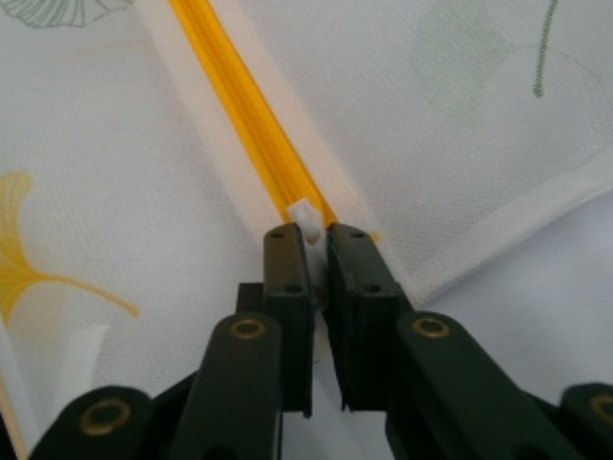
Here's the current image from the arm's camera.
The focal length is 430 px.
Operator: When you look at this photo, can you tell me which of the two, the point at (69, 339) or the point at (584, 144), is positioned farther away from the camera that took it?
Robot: point at (584, 144)
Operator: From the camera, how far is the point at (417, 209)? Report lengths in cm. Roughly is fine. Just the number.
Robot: 10
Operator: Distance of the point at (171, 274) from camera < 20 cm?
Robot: yes
